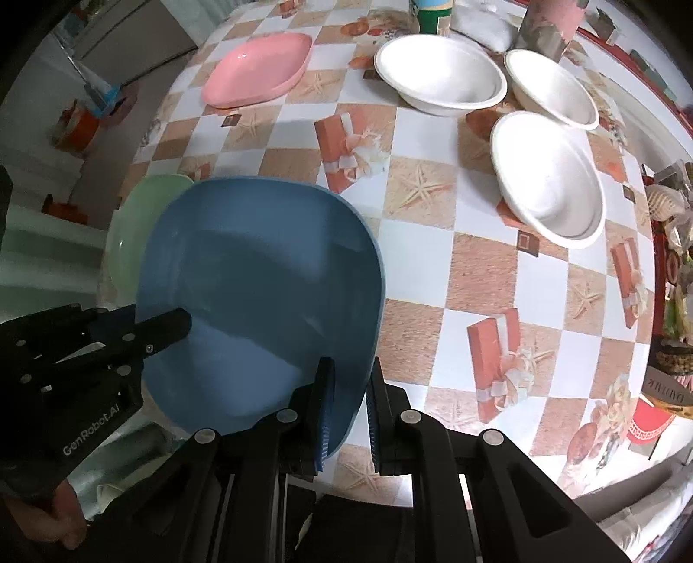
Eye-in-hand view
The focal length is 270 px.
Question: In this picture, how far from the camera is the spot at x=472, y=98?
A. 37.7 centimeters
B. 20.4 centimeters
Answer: B

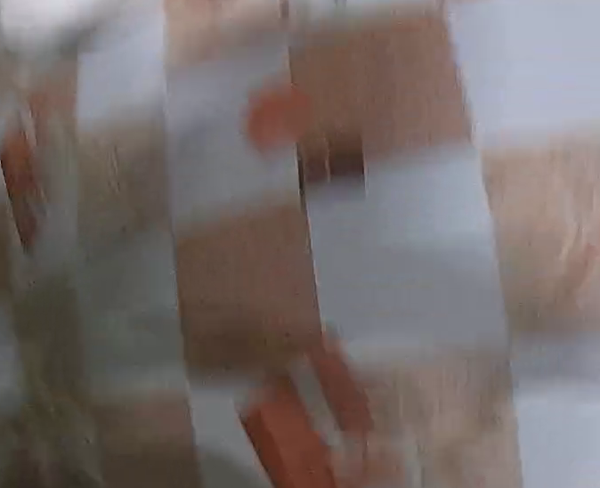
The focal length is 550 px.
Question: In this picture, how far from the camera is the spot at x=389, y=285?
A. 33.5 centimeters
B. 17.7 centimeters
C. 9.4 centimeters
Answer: B

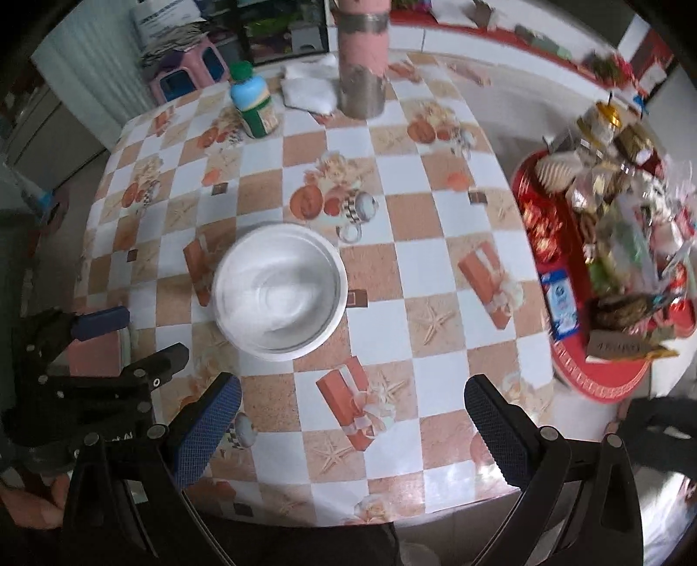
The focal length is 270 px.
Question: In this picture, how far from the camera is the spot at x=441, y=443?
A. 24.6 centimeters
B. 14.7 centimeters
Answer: A

